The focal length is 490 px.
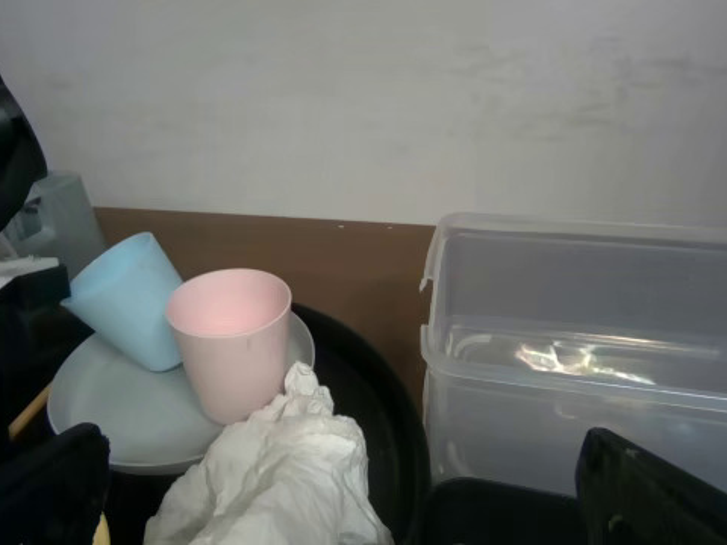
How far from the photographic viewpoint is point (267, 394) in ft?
1.005

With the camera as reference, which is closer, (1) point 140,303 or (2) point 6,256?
(1) point 140,303

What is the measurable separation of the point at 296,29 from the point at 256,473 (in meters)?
0.477

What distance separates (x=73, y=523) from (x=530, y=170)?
22.53 inches

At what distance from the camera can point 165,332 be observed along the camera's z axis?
34.6 centimetres

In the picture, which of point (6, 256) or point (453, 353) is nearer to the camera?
point (453, 353)

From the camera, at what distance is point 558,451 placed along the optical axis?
0.245m

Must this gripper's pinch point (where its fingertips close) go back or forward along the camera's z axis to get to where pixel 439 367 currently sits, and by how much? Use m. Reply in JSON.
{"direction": "forward", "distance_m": 0.131}

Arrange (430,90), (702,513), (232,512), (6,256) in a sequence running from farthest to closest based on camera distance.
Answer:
(430,90) → (6,256) → (232,512) → (702,513)

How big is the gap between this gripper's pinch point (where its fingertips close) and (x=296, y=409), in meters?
0.190

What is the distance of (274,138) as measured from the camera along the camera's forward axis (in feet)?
1.994

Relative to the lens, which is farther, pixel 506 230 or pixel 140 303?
pixel 506 230

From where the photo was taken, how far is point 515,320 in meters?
0.402

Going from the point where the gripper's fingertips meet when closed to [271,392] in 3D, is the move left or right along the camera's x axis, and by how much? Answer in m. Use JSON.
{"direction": "left", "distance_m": 0.053}

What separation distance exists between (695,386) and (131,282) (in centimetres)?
40.0

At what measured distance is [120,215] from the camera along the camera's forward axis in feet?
2.198

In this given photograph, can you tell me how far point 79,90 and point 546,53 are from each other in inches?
22.44

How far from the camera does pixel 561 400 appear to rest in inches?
8.80

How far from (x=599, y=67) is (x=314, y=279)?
36.5cm

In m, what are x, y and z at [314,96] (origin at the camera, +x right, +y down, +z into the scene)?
(-0.058, -0.208, 0.575)

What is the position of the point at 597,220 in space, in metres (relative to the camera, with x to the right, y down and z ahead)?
(0.274, -0.061, 0.589)

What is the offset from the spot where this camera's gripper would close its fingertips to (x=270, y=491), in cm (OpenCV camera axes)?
(-3.6, 6.3, 12.1)

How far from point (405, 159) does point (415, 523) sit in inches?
17.17

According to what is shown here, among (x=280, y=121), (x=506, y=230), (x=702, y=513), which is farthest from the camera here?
(x=280, y=121)

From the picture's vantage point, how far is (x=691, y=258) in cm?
35.8

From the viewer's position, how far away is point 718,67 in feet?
1.623

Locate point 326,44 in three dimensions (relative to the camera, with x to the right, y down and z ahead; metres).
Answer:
(-0.042, -0.255, 0.545)
